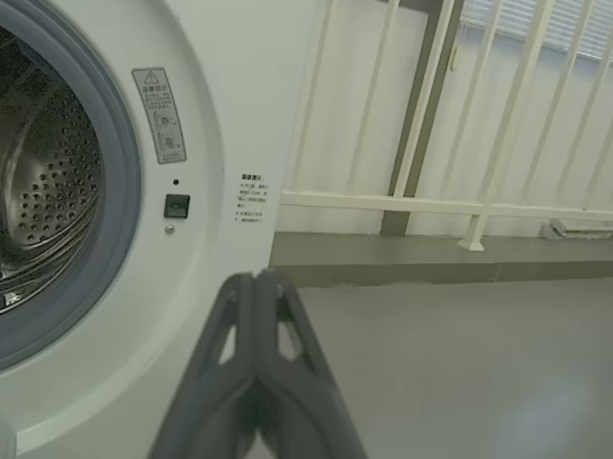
Q: From this vantage point, how far off is the railing at pixel x=492, y=204? Round it.
A: roughly 1.7 m
Q: camera to the point at x=434, y=405 distance pls
Round it.
A: roughly 1.1 m
Q: Taking depth into account, what's the distance between the point at x=345, y=136 and the point at x=321, y=276? Round it.
A: roughly 0.4 m
Q: Is the point at x=497, y=150 nearer to the camera than the point at x=353, y=359, or the other way round?
A: the point at x=353, y=359
Q: In this picture, how far from the camera is the point at x=423, y=147? Round it.
A: roughly 1.6 m
Q: For this image, is the point at x=321, y=276 less than 0.7 m away from the camera? Return a boolean.
A: false
Q: 0.8 m — is the point at x=599, y=0 closer than that to the camera? Return a boolean.
A: false
Q: Tell me how far into the scene the point at x=345, y=136 sits, measured from the camera. Round it.
A: roughly 1.6 m
